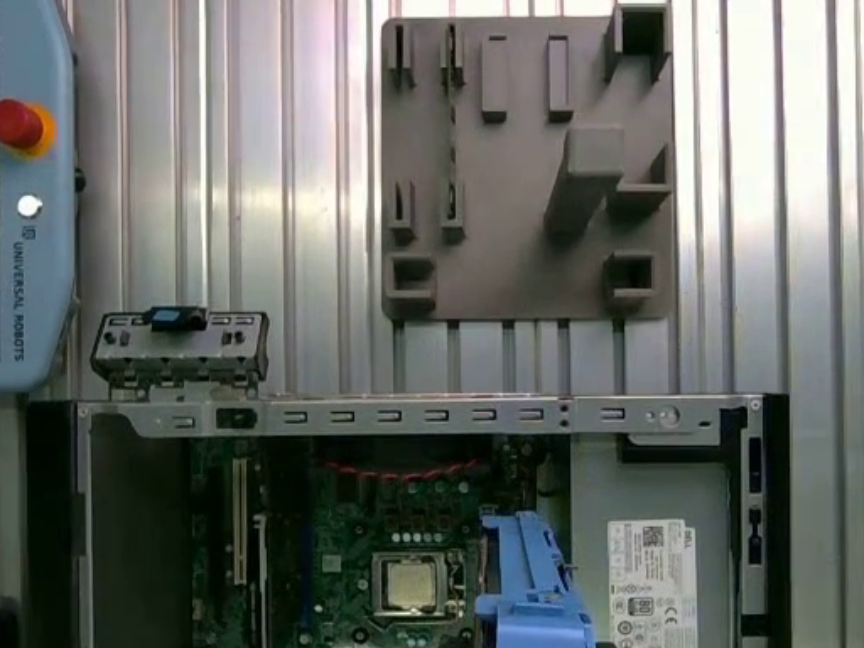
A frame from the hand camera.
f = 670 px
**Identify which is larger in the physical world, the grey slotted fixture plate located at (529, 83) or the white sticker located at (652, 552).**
grey slotted fixture plate

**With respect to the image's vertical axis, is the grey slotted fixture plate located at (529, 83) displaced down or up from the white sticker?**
up

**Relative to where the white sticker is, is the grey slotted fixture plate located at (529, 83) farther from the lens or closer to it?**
farther

